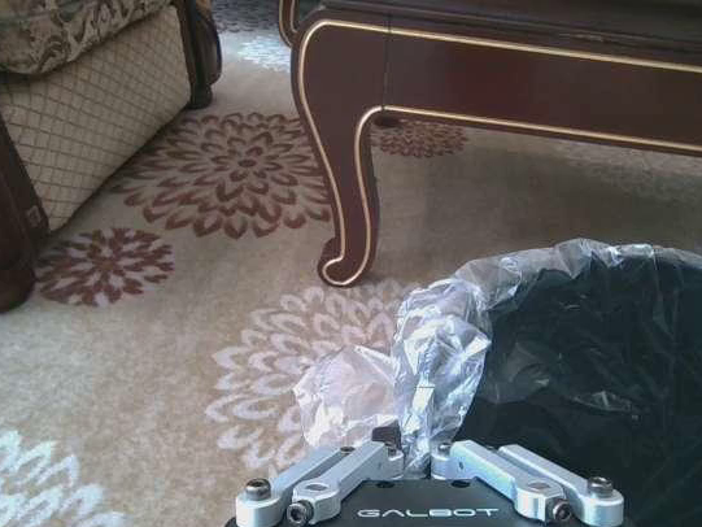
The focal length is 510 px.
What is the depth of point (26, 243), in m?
0.767
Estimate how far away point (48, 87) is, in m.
0.788
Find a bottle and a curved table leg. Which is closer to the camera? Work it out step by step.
Bottle: at (0, 271), depth ≈ 73.1 cm
Curved table leg: at (338, 59), depth ≈ 63.4 cm
Compare the depths: 63.4 < 73.1
Closer to the camera: curved table leg
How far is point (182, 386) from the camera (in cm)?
70.2
